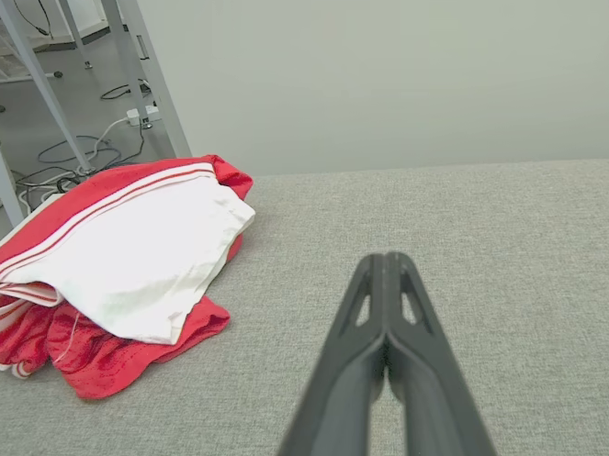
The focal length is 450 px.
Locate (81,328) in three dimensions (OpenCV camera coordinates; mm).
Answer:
(-135, 62, 291)

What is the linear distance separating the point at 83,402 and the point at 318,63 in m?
0.508

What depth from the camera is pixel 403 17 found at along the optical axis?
1.861ft

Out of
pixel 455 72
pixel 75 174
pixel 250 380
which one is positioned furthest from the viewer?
pixel 75 174

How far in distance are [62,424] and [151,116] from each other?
1526 mm

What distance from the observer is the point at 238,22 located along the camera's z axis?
628 millimetres

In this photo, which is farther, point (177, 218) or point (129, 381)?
point (177, 218)

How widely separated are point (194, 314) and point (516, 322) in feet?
0.674

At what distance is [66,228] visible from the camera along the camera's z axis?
0.326 meters

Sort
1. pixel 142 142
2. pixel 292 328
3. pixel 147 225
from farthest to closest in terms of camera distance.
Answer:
pixel 142 142
pixel 147 225
pixel 292 328

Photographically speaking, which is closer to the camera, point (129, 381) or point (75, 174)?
point (129, 381)

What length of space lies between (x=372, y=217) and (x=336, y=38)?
0.337 meters

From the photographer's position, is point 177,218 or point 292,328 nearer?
point 292,328

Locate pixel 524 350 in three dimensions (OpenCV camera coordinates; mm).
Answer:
(127, 71, 244)

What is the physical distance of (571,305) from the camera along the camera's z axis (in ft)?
0.855

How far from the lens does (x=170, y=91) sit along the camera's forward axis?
72.0cm

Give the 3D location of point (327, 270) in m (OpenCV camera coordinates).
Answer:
(0.017, 0.031, 0.331)

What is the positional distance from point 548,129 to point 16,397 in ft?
2.151

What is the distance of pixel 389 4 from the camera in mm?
563

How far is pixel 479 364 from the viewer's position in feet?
0.796

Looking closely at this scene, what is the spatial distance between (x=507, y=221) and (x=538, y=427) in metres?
0.174

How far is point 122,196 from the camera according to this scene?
0.337m

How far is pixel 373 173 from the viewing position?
460 mm
